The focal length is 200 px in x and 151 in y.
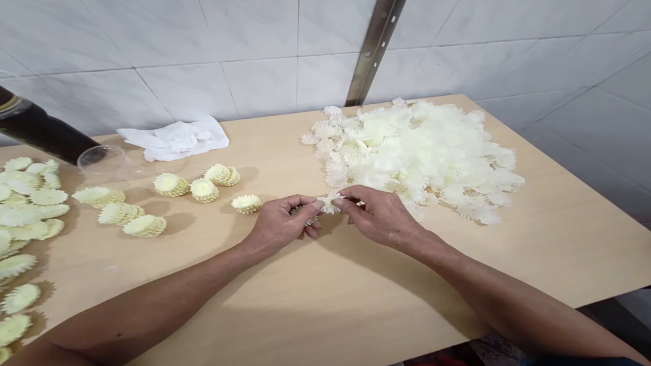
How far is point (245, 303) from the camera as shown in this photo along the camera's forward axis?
26.2 centimetres

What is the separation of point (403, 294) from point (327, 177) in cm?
26.5

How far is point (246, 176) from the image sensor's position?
0.379 m

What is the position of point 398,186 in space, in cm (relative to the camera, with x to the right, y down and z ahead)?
(13.3, 0.9, 39.8)

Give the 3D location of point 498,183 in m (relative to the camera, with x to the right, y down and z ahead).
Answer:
(0.336, 0.001, 0.452)

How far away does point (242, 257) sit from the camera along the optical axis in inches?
9.41

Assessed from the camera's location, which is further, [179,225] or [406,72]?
[406,72]

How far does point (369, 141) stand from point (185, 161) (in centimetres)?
38.4

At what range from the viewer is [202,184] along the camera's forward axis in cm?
31.4

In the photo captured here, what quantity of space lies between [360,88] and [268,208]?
0.458 metres

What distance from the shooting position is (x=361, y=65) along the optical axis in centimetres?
46.4

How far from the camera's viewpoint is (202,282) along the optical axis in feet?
0.732

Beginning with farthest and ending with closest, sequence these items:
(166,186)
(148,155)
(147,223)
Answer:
(148,155) > (166,186) > (147,223)

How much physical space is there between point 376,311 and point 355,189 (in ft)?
0.725

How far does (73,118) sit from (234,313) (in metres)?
0.577

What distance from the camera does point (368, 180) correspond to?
363 mm

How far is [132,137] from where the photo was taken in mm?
352

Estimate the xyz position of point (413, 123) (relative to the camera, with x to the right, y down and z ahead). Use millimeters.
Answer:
(192, -174, 482)

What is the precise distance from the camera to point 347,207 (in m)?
0.296

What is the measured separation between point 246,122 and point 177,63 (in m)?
0.179

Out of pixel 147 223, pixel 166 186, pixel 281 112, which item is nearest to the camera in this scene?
pixel 147 223

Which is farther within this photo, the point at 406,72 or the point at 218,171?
the point at 406,72

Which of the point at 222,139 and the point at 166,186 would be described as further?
the point at 222,139
